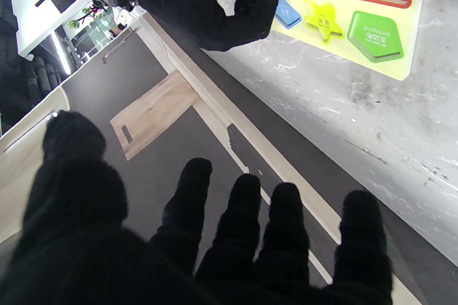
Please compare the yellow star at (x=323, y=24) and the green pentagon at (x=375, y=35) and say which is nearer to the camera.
the green pentagon
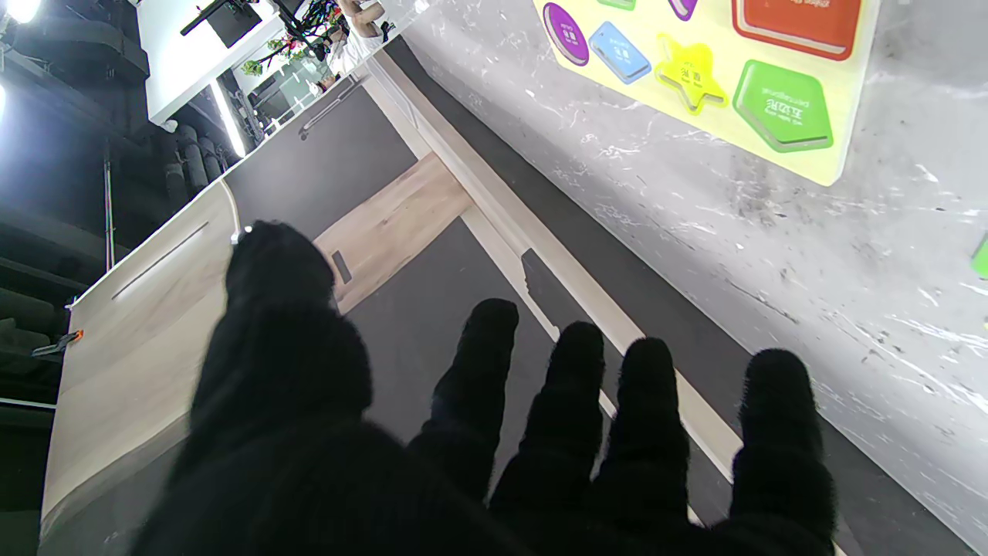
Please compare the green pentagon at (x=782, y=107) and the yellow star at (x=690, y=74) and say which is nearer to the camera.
the green pentagon
